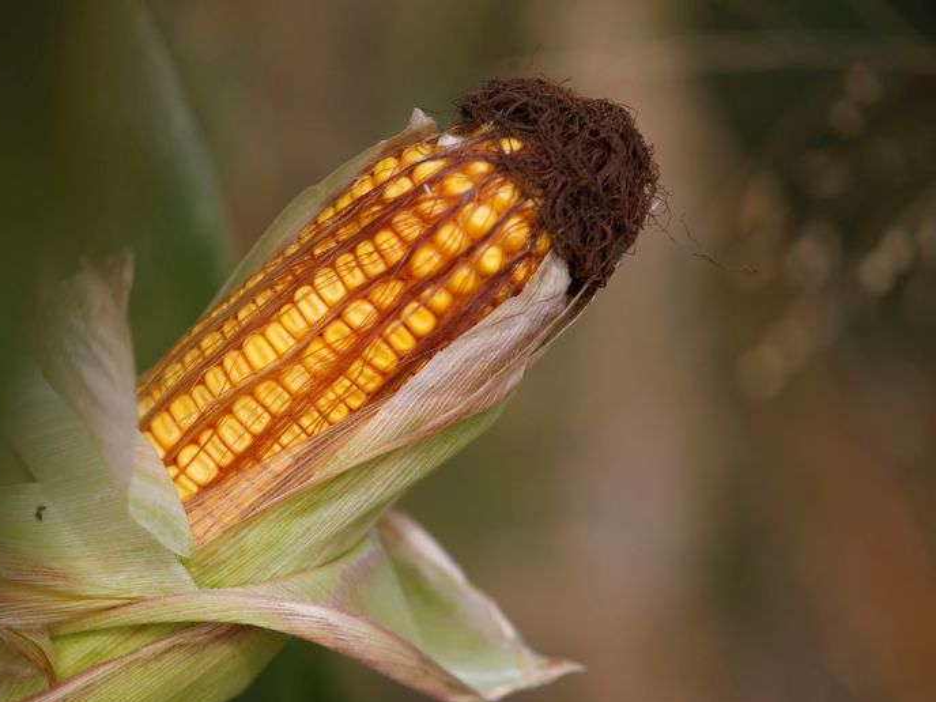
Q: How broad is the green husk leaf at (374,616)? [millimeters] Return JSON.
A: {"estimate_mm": 33}
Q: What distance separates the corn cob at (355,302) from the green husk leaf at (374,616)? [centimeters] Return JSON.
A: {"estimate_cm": 6.9}
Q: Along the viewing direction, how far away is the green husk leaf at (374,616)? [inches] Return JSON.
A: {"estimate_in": 12.5}
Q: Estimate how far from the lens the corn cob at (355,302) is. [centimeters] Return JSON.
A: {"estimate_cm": 29.4}
